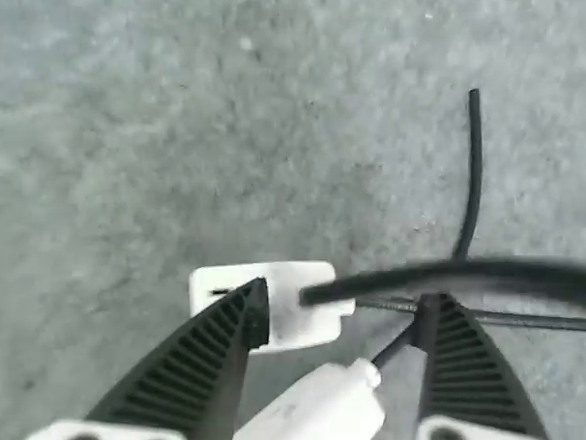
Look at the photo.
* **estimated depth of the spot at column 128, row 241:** 16.0 cm.
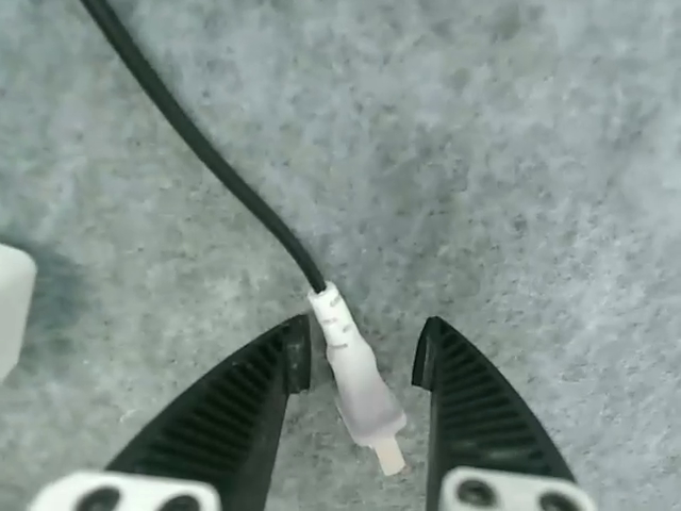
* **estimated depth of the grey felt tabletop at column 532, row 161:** 14.6 cm.
